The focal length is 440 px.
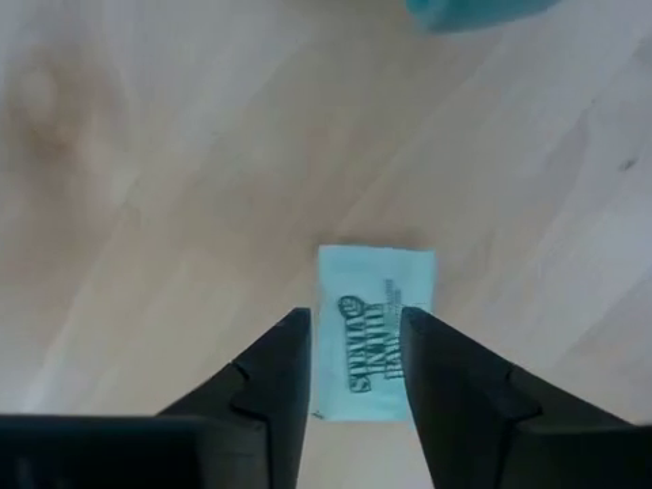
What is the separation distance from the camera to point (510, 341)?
0.157 metres

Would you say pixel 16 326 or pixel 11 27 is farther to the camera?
pixel 16 326

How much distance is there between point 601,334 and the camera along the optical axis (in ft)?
0.520

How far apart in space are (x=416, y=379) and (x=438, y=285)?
6.3cm

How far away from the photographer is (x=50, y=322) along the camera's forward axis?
142 millimetres

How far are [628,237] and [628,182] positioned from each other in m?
0.018

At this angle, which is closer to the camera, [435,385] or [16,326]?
[435,385]

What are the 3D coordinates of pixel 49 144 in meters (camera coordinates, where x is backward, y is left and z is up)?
(-0.129, 0.084, 0.030)

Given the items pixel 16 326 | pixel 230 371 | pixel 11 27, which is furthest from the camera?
pixel 16 326

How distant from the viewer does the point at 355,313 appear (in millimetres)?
136

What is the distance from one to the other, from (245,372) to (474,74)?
0.367ft

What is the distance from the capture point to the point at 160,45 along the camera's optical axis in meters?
0.125

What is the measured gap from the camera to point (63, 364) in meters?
0.146

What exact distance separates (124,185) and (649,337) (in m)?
0.185

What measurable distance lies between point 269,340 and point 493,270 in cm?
9.5

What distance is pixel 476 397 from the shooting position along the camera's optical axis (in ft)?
0.214

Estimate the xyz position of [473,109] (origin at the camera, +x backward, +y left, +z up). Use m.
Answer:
(-0.136, -0.045, 0.041)

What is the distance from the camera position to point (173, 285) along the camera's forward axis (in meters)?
0.142

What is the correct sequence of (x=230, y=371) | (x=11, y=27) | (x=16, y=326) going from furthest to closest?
(x=16, y=326), (x=11, y=27), (x=230, y=371)

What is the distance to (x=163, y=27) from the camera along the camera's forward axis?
0.124 metres

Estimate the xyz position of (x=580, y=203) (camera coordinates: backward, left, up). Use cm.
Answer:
(-14.8, -8.3, 1.4)

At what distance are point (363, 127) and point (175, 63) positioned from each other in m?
0.058

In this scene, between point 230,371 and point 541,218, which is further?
point 541,218
